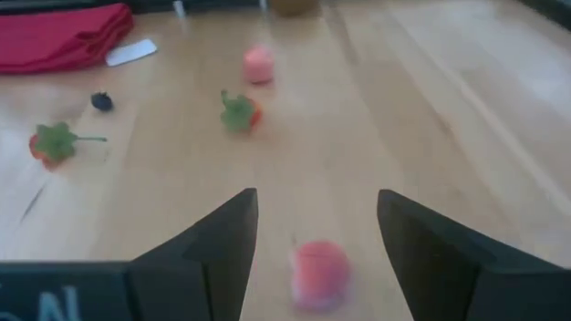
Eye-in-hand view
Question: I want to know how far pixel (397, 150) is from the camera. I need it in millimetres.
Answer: 214 mm

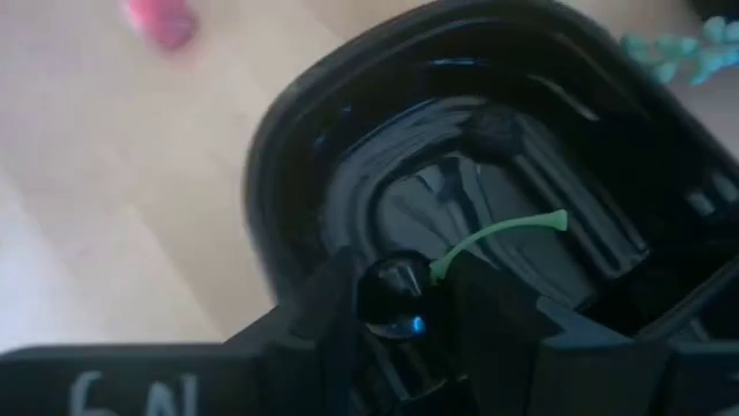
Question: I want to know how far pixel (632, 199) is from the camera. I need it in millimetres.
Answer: 150 mm

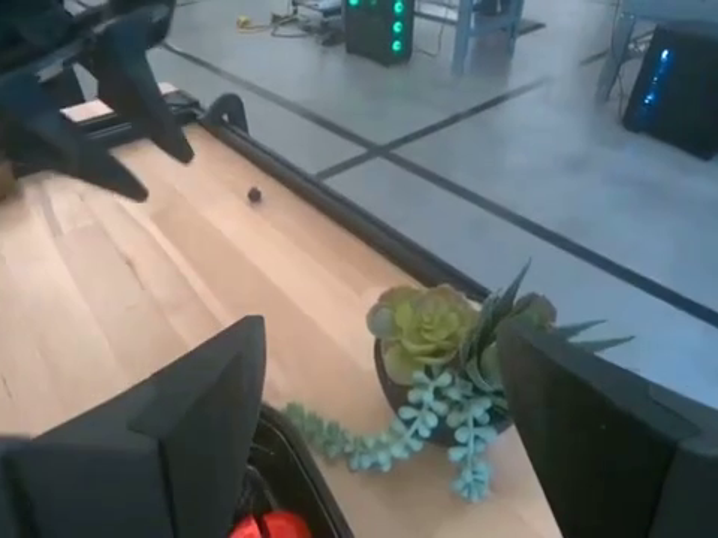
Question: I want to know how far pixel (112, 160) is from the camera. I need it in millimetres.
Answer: 244 mm

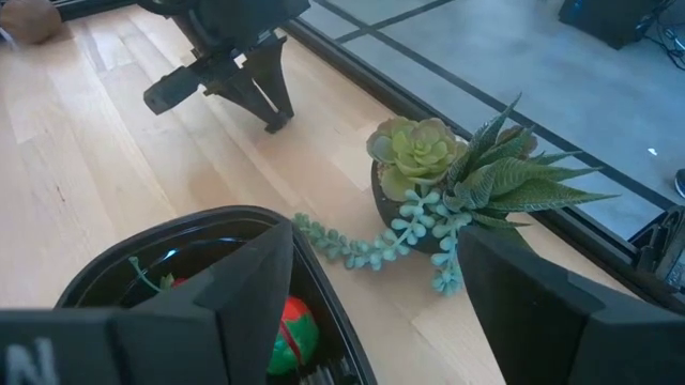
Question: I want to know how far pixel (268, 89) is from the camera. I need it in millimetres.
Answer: 350 mm

